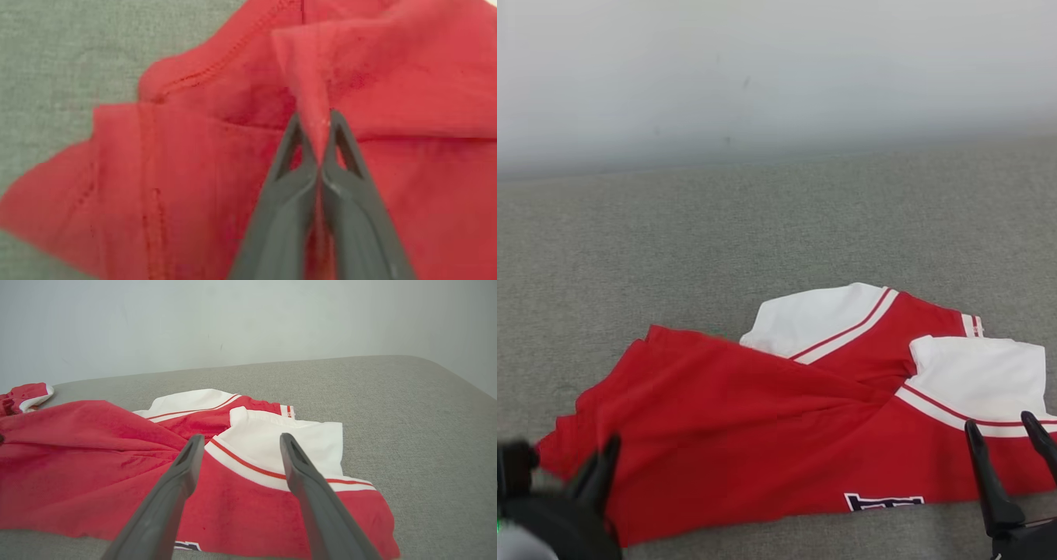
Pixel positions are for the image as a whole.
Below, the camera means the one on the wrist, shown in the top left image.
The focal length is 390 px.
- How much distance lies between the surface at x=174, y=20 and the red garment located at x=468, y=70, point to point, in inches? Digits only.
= 5.4
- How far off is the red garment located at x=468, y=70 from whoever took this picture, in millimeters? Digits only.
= 160
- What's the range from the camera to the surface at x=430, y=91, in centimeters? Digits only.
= 15.4
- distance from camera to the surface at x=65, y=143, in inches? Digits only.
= 5.6
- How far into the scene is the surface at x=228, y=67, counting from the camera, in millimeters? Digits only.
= 154
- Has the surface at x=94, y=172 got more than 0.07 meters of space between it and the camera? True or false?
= true
